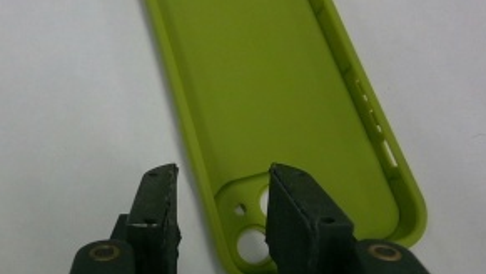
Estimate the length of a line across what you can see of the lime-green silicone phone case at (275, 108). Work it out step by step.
Physical size ≈ 7.9 cm
Edges: (184, 136), (368, 80)
Size in the image = sqrt((368 - 184)^2 + (136 - 80)^2) = 192 px
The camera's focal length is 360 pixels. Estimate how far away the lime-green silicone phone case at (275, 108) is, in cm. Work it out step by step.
Distance from the camera = focal length * physical size / size in the image = 360 * 7.9 / 192 = 14.8 cm
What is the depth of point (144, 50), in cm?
15.6
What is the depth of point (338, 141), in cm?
14.7
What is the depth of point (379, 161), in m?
0.145
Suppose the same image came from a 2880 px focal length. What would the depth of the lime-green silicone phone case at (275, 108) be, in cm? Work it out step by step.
Distance from the camera = focal length * physical size / size in the image = 2880 * 7.9 / 192 = 118.5 cm
